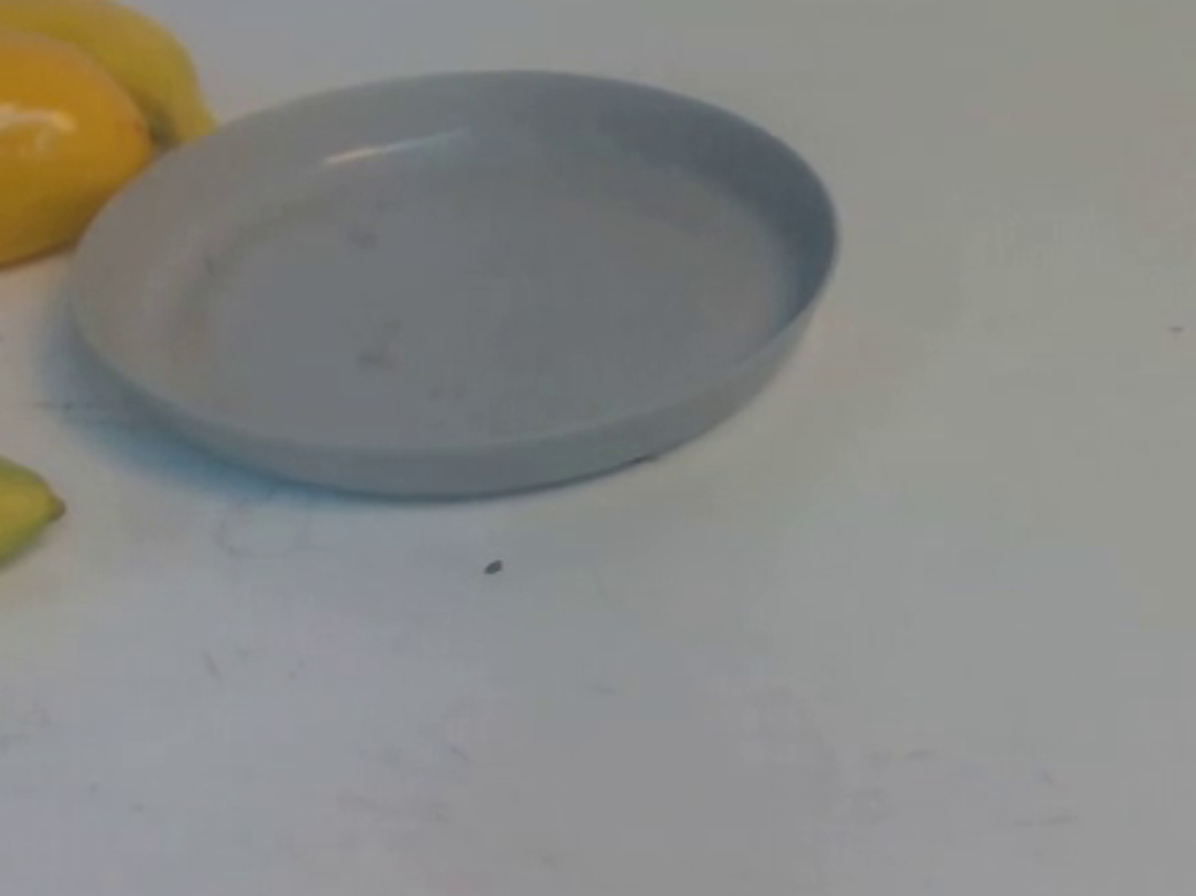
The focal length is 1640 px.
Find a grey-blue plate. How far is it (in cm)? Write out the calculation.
Position in the image: (466, 274)
Opposite edges: (72, 325), (834, 249)
Size in the image = sqrt((834 - 72)^2 + (325 - 249)^2) = 766 px
True size ≈ 19.1 cm
Distance = focal length * true size / size in the image = 1640 * 19.1 / 766 = 40.9 cm
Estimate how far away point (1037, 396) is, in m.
0.414
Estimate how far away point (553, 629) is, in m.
0.346
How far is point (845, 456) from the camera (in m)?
0.394
